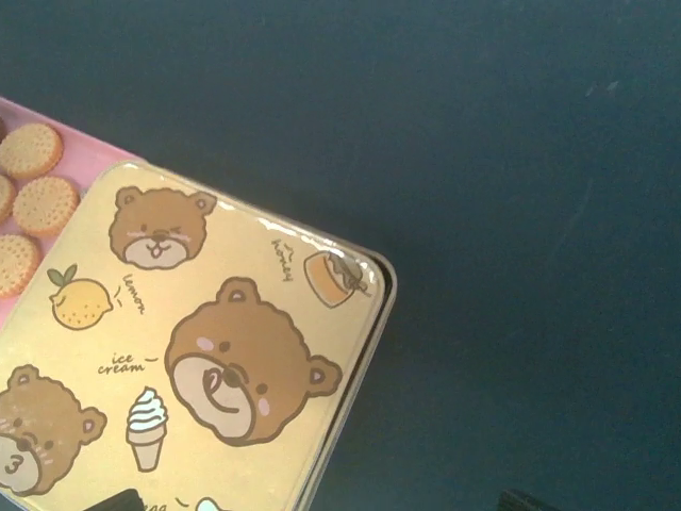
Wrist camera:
Looking through the camera, the spot at column 287, row 336 is about 23.7 centimeters away.
Relative to the camera, the spot at column 497, row 308 sits at a depth of 31.1 centimeters.
The camera is separated from the spot at column 389, row 408 by 28.5 centimeters.
distance from the spot at column 389, row 408 to the spot at column 287, row 336 is roughly 9.1 centimeters
The range from the camera to the spot at column 499, row 314 is 30.9 centimeters.
